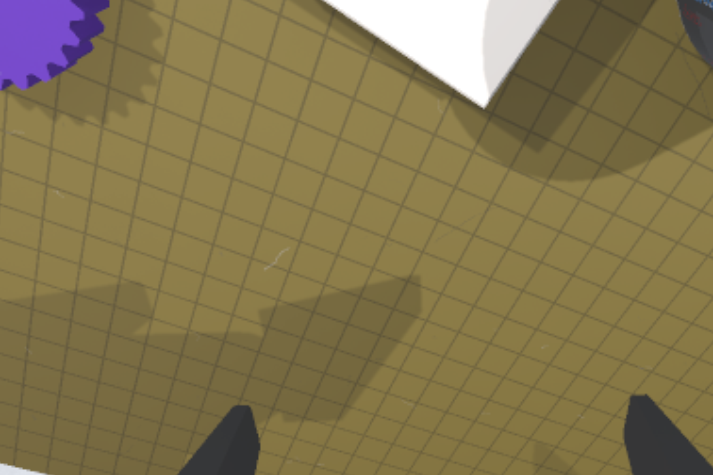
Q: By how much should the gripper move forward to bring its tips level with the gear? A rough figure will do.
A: 0.07 m or so.
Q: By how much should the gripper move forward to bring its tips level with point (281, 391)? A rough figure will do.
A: 0.09 m or so.
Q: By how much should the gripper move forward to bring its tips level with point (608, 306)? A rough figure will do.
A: 0.09 m or so.
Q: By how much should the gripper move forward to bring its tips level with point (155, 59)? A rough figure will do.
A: 0.09 m or so.
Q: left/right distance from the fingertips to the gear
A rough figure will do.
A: About 0.10 m to the left.
